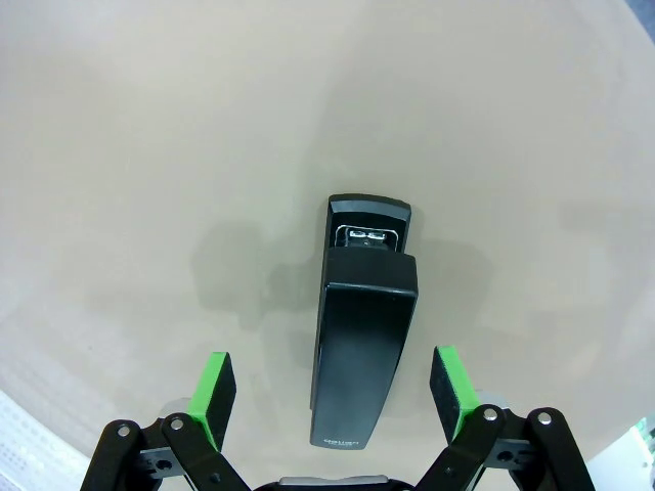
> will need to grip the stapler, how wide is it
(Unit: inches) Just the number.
1.1
